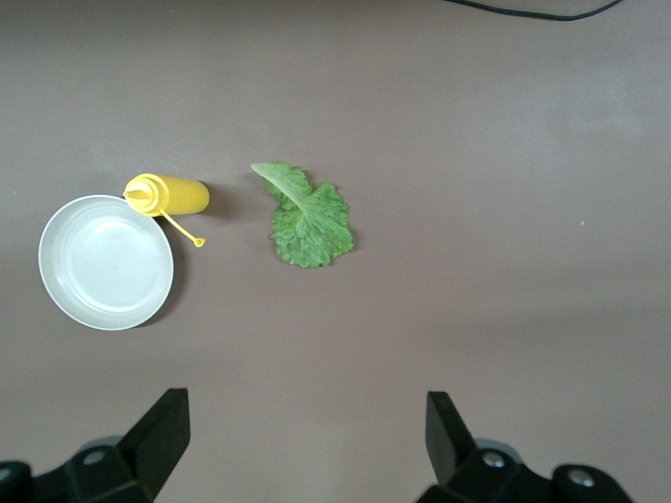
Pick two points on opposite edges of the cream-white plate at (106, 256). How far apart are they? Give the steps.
Physical size ~ 19.9 cm
Opposite edges: (46, 225), (163, 302)
Size in the image = sqrt((163 - 46)**2 + (302 - 225)**2) = 140 px
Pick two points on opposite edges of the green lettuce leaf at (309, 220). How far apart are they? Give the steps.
Physical size ~ 14.2 cm
Opposite edges: (294, 166), (322, 264)
Size in the image = sqrt((322 - 294)**2 + (264 - 166)**2) = 102 px
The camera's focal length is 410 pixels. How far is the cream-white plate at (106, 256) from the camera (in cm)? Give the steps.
Depth = focal length * physical size / size in the image = 410 * 19.9 / 140 = 58.3 cm
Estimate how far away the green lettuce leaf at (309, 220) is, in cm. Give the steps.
Depth = focal length * physical size / size in the image = 410 * 14.2 / 102 = 57.1 cm
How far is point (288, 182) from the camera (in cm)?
54.7
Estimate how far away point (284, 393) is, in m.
0.622
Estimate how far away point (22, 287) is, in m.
0.615
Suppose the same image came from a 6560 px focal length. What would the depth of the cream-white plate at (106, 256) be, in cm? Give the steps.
Depth = focal length * physical size / size in the image = 6560 * 19.9 / 140 = 932.5 cm
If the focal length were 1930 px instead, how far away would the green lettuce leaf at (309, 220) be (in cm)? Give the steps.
Depth = focal length * physical size / size in the image = 1930 * 14.2 / 102 = 268.7 cm
